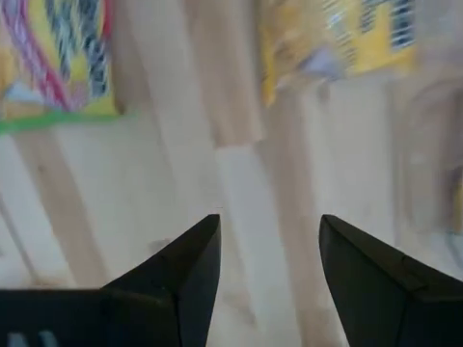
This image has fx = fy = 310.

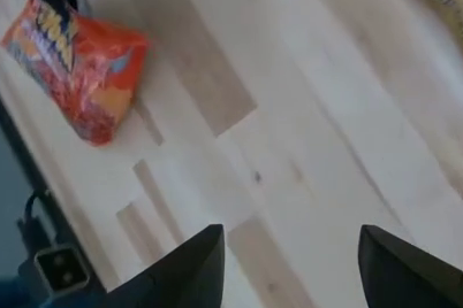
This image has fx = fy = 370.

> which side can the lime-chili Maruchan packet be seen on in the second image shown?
Left.
